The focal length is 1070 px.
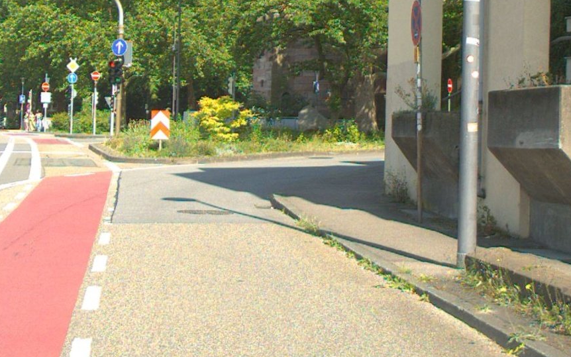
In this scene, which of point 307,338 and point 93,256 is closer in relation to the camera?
point 307,338

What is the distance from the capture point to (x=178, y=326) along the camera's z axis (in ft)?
24.8

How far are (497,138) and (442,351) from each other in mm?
5792

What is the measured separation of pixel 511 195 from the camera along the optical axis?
1322cm

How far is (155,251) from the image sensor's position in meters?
11.4

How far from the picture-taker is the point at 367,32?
112 ft

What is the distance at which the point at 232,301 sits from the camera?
8.53 m

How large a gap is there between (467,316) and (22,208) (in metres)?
9.41

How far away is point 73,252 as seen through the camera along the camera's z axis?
36.6ft

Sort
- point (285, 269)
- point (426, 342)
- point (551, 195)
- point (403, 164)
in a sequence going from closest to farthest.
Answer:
1. point (426, 342)
2. point (285, 269)
3. point (551, 195)
4. point (403, 164)

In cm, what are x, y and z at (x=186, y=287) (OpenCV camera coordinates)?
(-86, 90, 931)

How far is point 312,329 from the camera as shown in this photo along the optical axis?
24.8 feet

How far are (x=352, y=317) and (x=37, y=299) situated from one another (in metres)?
2.48

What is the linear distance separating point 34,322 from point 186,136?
25238 millimetres

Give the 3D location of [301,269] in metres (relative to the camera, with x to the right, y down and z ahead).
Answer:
(0.15, 0.84, 10.47)

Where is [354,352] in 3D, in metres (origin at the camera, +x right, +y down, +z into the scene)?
(0.43, 1.05, 6.94)

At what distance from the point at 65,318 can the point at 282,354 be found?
1.82m

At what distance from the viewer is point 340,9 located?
38.5 metres

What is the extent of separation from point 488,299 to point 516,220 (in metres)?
4.64

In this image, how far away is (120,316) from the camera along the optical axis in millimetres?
7893

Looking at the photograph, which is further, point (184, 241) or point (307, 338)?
point (184, 241)

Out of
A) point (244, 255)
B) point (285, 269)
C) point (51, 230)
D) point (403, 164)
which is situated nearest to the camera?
point (285, 269)

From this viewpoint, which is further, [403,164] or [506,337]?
[403,164]
